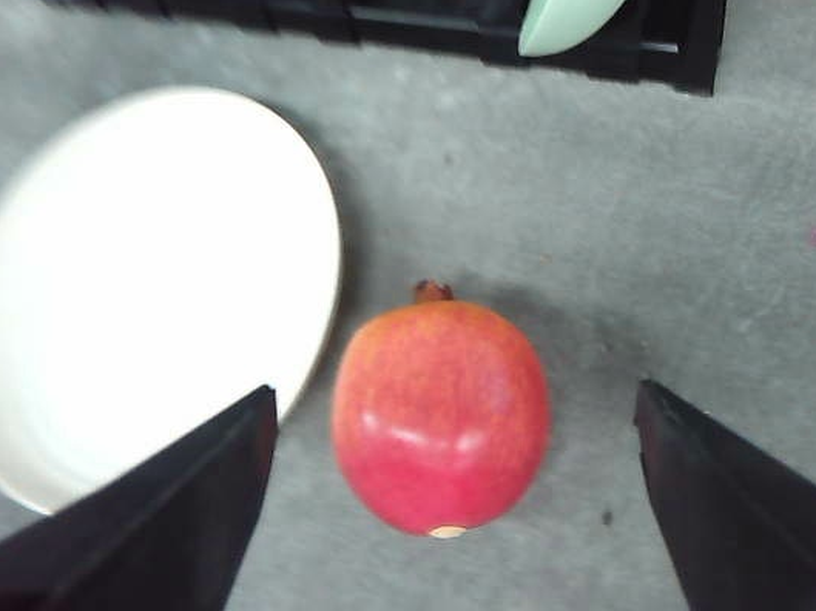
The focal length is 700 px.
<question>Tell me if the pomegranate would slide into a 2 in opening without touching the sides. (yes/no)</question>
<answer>no</answer>
